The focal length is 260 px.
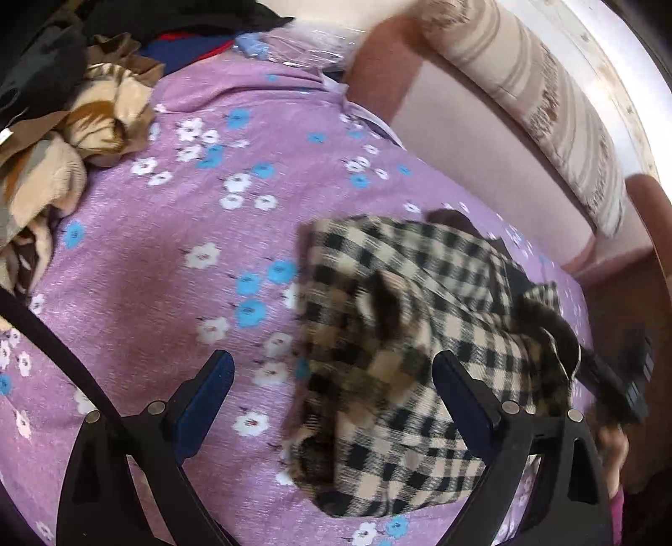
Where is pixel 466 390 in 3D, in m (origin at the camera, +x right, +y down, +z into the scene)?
(0.048, 0.040, 0.079)

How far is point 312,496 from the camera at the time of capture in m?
0.124

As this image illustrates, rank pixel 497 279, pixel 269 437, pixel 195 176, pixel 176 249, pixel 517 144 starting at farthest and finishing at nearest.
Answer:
pixel 517 144 > pixel 497 279 > pixel 195 176 > pixel 176 249 > pixel 269 437

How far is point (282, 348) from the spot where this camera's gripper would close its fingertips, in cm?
5.9

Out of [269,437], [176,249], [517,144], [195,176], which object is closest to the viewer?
[269,437]

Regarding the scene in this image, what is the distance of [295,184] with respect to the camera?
0.804 feet

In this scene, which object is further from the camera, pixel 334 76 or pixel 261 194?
pixel 334 76

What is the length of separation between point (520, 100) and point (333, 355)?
48.6 cm

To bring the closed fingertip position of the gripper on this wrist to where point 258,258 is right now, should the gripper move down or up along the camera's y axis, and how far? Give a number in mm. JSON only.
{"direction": "up", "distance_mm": 52}

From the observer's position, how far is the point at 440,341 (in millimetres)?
179

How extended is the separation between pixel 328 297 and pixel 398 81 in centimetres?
38.0

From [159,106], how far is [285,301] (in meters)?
0.254

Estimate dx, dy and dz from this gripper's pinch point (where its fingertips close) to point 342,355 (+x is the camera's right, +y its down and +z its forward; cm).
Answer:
(0.6, 1.5, 3.8)

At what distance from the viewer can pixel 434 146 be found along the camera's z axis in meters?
0.392

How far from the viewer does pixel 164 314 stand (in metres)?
0.150

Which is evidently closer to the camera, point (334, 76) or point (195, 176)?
point (195, 176)

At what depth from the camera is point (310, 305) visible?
179mm

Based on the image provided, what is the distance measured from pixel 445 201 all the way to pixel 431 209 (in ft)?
0.181

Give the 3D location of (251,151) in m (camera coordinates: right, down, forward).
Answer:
(-0.086, -0.135, 0.237)

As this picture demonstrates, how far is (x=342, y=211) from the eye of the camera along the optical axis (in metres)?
0.255

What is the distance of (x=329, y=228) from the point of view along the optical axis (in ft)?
0.630

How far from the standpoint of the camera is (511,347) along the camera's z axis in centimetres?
21.8

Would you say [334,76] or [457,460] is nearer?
[457,460]

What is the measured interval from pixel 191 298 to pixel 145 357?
0.054m

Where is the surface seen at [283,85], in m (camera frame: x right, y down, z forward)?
(-0.067, -0.260, 0.267)

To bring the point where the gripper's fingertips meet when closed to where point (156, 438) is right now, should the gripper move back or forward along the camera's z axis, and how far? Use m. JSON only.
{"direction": "back", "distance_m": 0.081}

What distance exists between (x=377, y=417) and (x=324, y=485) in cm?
5.8
